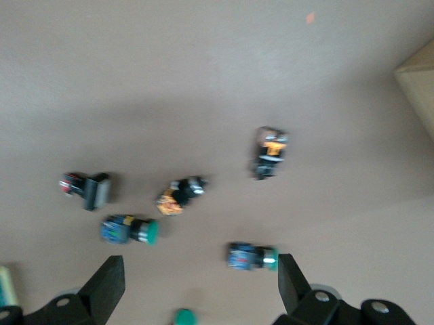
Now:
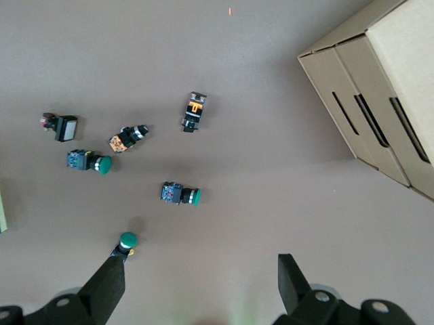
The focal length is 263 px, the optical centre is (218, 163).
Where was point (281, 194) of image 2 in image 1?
[374, 239]
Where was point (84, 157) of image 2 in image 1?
[124, 227]
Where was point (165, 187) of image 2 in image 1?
[231, 252]
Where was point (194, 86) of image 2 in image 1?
[265, 119]
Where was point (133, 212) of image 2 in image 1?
[189, 284]
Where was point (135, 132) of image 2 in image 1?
[190, 187]
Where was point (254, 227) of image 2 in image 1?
[341, 282]
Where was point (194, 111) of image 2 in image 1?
[270, 154]
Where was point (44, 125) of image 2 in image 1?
[65, 190]
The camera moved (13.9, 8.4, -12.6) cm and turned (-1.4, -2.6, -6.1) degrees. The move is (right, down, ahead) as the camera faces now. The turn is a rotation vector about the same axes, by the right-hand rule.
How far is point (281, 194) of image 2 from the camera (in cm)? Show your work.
Same point in image 1: (374, 239)
Lens distortion: small
Corrected for the turn = (374, 239) rotated by (1.4, 2.6, 6.1) degrees = (380, 251)
Parallax in x = 380 - 281 = 99 px
Pixels from centre = 380 - 218 = 162 px
Depth = (focal length × move right - pixels from centre × move ahead) / parallax = (263 × 13.9 - 162 × (-12.6)) / 99 = (3655.7 - (-2041.2)) / 99 = 5696.9 / 99 = 57.5 cm
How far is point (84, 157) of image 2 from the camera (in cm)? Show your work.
Same point in image 1: (124, 227)
Lens distortion: small
Corrected for the turn = (124, 227) rotated by (1.4, 2.6, 6.1) degrees = (132, 210)
Parallax in y = 210 - 157 = 53 px
Pixels from centre = 210 - 163 = 47 px
Depth = (focal length × move down - pixels from centre × move ahead) / parallax = (263 × 8.4 - 47 × (-12.6)) / 53 = (2209.2 - (-592.2)) / 53 = 2801.4 / 53 = 52.9 cm
